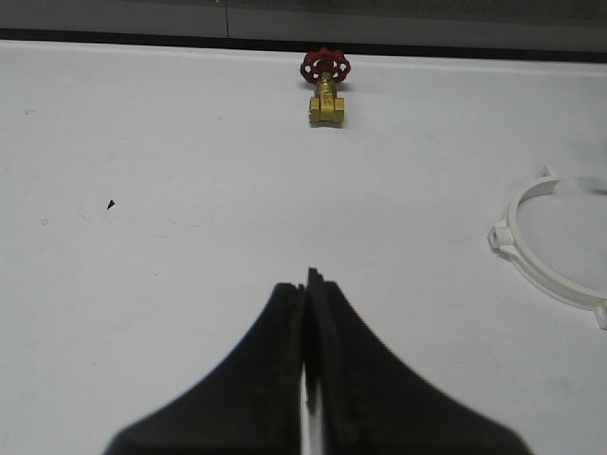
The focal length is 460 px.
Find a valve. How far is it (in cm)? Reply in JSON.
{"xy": [325, 66], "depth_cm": 48.3}
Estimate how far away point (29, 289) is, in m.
0.345
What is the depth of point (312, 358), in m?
0.105
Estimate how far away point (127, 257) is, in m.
0.366
